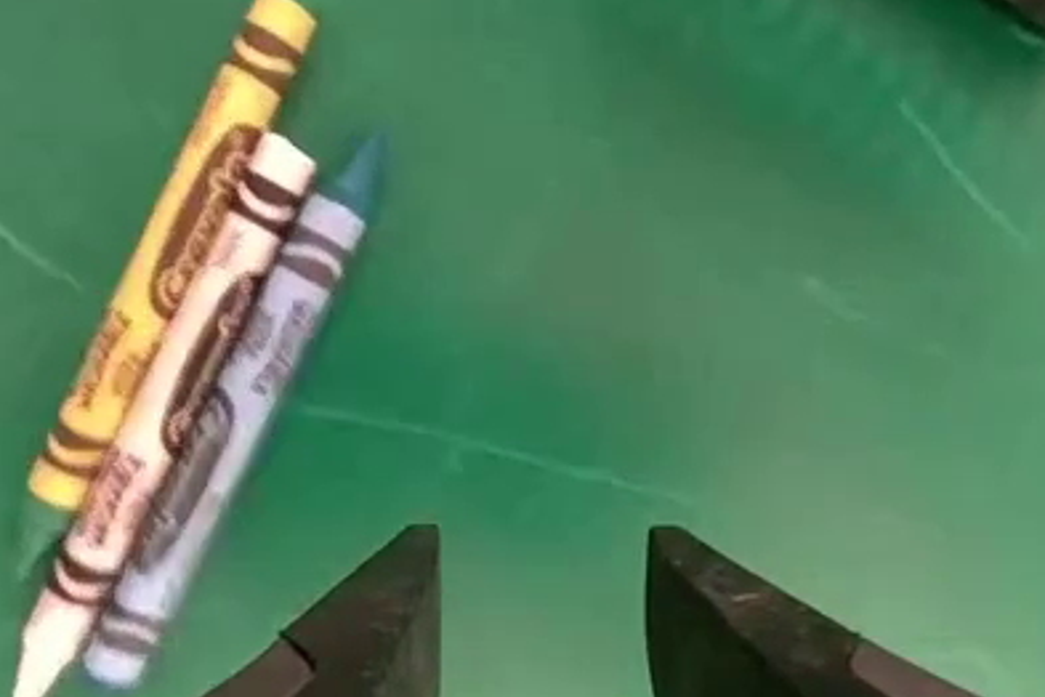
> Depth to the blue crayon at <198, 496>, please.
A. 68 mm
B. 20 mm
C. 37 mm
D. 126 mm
D
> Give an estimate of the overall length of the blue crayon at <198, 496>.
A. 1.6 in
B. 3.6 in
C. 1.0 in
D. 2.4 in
B
